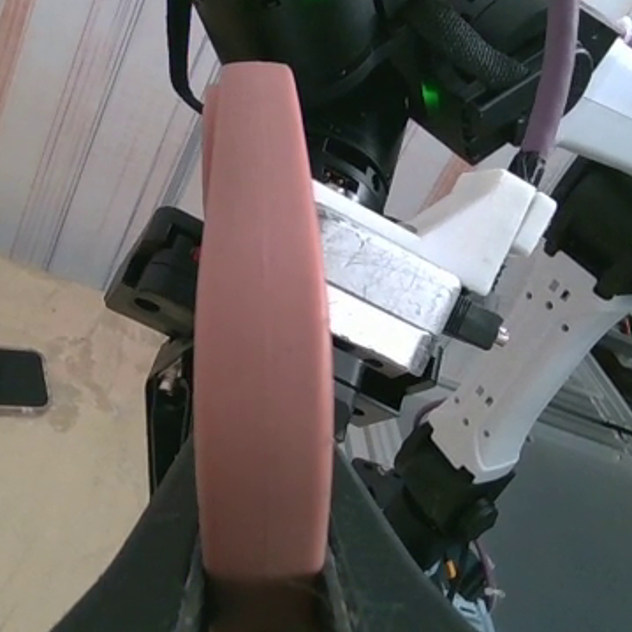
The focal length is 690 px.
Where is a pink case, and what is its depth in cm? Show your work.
Pixel: (254, 331)
Edges: (194, 354), (330, 354)
Span in the image = 330 − 194 = 136 px
Physical span ≈ 1.2 cm
Distance = focal length × physical span ÷ span in the image = 690 × 1.2 ÷ 136 = 6.1 cm
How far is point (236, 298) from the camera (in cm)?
6.4
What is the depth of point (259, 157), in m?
0.078
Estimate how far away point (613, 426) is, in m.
1.031
